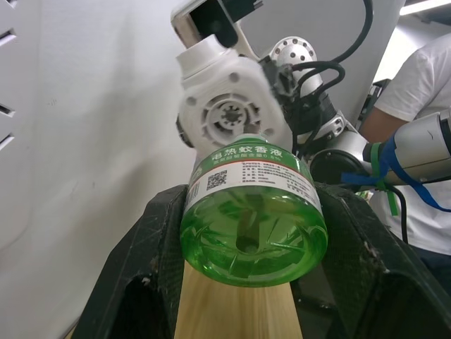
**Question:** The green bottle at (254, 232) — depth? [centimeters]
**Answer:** 7.9 centimeters

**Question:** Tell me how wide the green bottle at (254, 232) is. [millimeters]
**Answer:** 39 millimeters

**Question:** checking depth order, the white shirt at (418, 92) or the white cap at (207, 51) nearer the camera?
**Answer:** The white cap

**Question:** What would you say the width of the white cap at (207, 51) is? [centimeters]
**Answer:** 1.4 centimeters

